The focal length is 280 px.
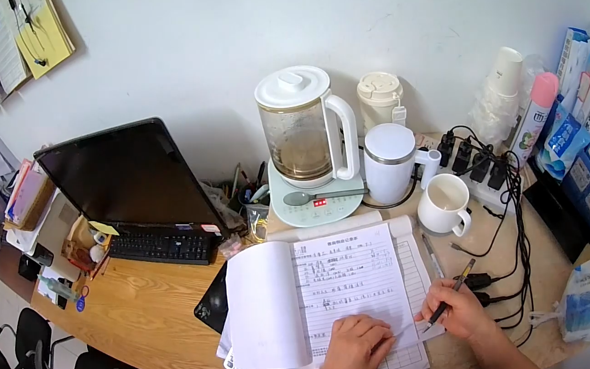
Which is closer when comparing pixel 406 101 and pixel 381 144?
pixel 381 144

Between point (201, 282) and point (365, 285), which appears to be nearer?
point (365, 285)

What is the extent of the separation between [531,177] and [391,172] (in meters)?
0.365

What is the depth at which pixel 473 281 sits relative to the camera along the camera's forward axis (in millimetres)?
375

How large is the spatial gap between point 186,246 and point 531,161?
937 millimetres

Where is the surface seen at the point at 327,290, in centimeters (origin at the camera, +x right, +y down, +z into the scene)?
(5.2, 17.2, 42.8)

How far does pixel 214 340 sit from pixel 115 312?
0.364 meters

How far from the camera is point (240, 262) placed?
485 mm

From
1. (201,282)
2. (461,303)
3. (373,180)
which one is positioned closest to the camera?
(461,303)

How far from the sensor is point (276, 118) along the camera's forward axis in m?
0.444

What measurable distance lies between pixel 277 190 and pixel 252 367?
341mm

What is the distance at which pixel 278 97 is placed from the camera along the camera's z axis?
1.389 feet

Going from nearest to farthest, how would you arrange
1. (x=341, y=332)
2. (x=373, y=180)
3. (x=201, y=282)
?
(x=341, y=332)
(x=373, y=180)
(x=201, y=282)

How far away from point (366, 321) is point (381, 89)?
0.387 m

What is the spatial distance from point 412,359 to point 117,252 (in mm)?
908

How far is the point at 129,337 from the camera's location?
620 millimetres

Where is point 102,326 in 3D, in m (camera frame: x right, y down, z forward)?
(-0.598, 0.453, 0.637)

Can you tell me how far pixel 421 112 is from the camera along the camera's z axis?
56.2 cm

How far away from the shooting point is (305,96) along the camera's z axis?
41.3cm

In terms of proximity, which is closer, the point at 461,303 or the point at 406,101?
the point at 461,303

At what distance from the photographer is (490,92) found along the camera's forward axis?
40.5 cm

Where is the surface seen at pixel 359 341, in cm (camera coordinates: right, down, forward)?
(8.3, 21.3, 32.9)

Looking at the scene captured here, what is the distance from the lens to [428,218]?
0.439 m
